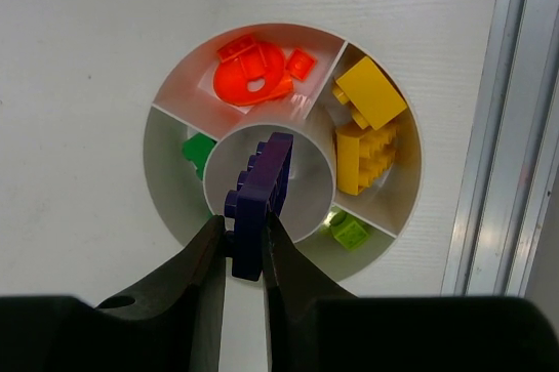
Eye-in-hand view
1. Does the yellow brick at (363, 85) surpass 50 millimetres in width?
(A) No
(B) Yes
(A)
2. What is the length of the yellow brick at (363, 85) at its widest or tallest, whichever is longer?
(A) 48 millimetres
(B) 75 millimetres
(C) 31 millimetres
(C)
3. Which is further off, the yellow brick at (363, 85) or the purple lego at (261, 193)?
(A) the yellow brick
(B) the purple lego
(A)
